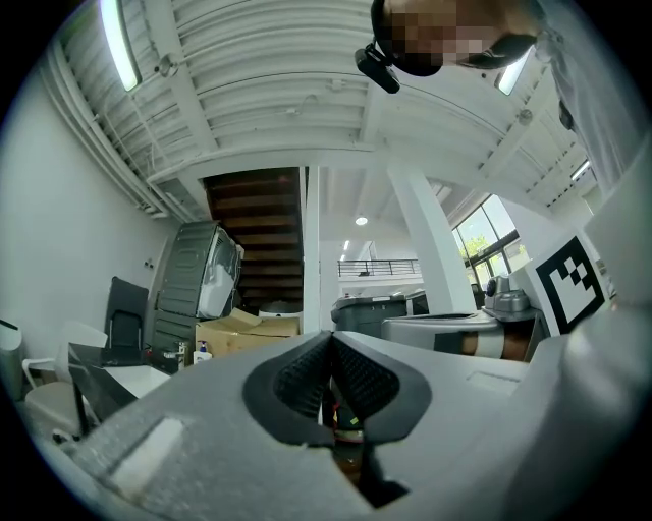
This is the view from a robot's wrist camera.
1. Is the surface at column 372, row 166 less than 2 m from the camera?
Yes.
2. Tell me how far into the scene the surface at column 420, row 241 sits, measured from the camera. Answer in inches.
About 41.3 in.
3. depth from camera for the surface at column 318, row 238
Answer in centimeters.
About 111.5 cm.
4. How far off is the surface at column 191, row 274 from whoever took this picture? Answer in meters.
About 0.990 m.
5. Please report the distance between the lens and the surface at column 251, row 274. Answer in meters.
About 2.400 m.
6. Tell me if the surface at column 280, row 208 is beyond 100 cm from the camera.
Yes.
